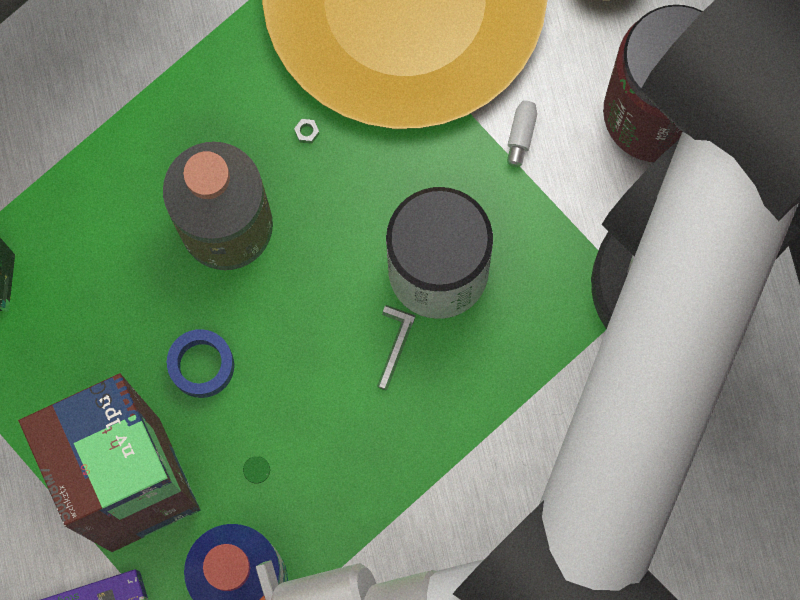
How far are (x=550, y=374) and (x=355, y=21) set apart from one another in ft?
1.000

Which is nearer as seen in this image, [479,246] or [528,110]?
[479,246]

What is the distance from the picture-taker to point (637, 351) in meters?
1.108

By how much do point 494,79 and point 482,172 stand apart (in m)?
0.070

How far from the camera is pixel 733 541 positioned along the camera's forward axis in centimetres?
155.3

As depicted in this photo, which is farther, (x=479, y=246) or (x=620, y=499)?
(x=479, y=246)

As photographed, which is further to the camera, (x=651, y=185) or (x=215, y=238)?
(x=215, y=238)

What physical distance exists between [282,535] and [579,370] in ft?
0.811

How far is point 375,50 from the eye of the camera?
1.623m

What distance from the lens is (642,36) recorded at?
147.9 cm

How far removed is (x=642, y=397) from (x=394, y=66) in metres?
0.572

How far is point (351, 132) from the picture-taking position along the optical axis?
1.615 metres

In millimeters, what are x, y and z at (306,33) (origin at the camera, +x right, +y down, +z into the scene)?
(-70, -200, 1619)

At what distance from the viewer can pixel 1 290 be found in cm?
155.9

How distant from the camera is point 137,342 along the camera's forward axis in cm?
158.6

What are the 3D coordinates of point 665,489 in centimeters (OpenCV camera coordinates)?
(14.0, 10.0, 113.5)

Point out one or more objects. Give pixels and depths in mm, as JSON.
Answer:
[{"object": "coin", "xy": [256, 469], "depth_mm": 1565}, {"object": "can", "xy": [439, 252], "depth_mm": 1484}]

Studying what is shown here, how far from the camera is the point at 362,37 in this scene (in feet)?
5.331
